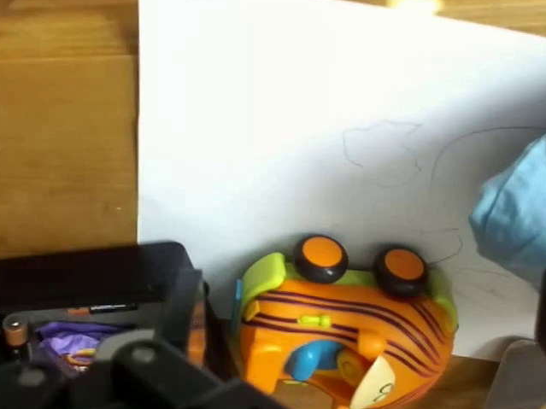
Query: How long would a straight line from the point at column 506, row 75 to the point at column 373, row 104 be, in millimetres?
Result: It comes to 55 mm.
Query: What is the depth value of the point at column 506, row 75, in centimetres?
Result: Around 26.5 cm.
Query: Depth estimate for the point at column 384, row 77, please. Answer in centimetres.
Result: Depth: 26.9 cm.
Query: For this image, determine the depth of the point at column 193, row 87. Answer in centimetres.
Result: Looks like 27.8 cm.
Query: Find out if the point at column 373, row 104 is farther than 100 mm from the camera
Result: Yep.
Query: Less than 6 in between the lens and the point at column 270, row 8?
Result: Nope.
